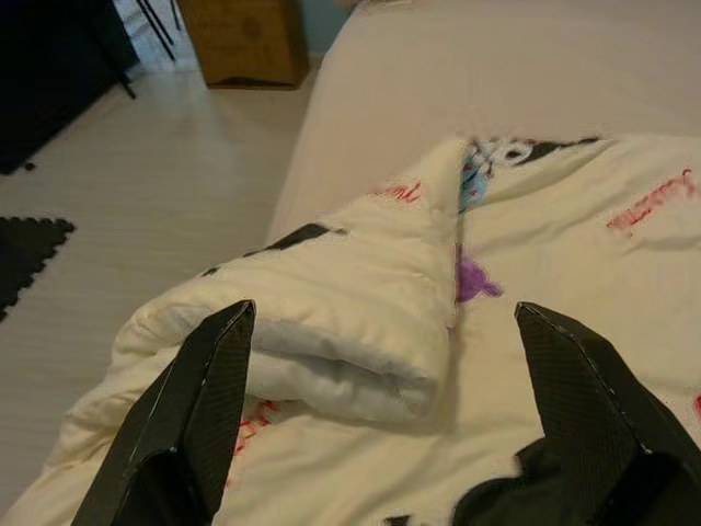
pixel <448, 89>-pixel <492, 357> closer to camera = pixel <492, 357>
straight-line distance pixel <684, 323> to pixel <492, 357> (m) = 0.223
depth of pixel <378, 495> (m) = 0.392
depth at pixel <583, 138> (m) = 0.750
